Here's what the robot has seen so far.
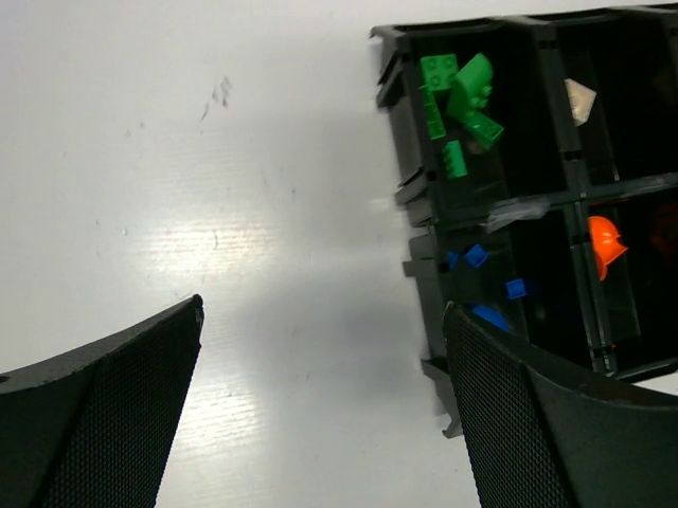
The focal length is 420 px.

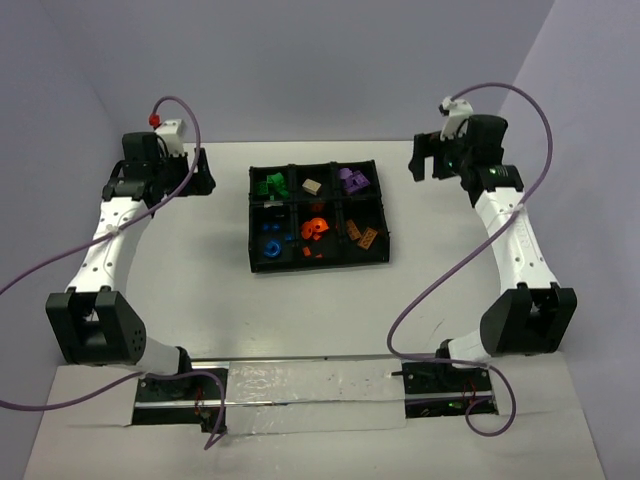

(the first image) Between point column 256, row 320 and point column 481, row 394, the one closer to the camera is point column 481, row 394.
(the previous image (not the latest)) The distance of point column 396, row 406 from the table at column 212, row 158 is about 27 cm.
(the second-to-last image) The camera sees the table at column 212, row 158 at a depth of 35 cm.
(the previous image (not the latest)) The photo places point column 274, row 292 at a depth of 36 cm.
